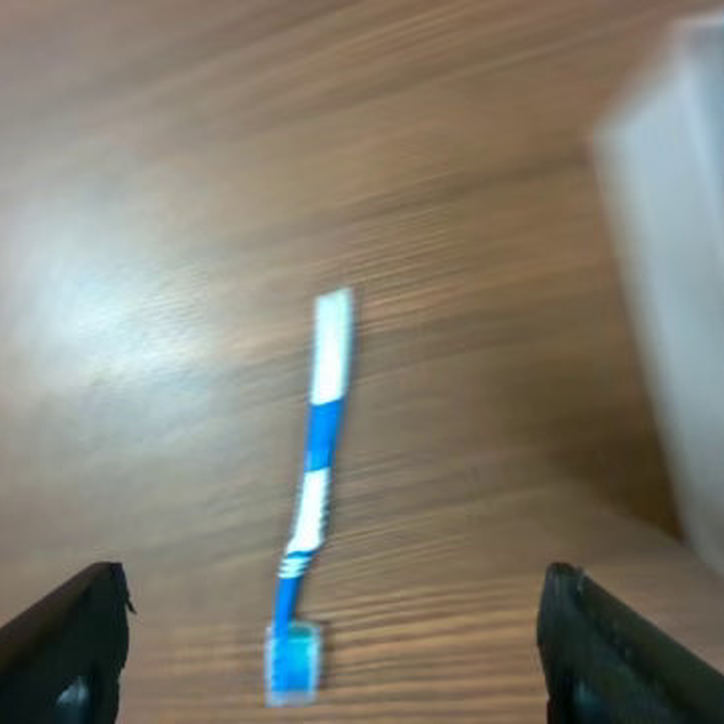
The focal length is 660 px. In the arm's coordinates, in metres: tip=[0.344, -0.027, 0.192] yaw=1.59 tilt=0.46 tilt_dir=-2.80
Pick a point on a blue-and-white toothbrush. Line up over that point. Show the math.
Blue-and-white toothbrush: at (292, 640)
Where the gripper would land: (403, 428)
Error right in the picture ≈ -0.049 m
Error up in the picture ≈ -0.100 m
Picture right, in the arm's axes = (cos(yaw), sin(yaw)) = (cos(1.59), sin(1.59)) = (-0.019, 1.000)
Picture up, in the arm's axes = (-sin(yaw), cos(yaw)) = (-1.000, -0.019)
Move = error right · picture right + error up · picture up = -0.049 · (-0.019, 1.000) + (-0.100) · (-1.000, -0.019) = (0.101, -0.047) m
Target = tip + move = (0.344, -0.027) + (0.101, -0.047) = (0.445, -0.074) m
Distance to move = √(0.101² + (-0.047)²) = 0.111 m
Lined up already (within 0.02 m)? 0.111 ≥ 0.02, so no
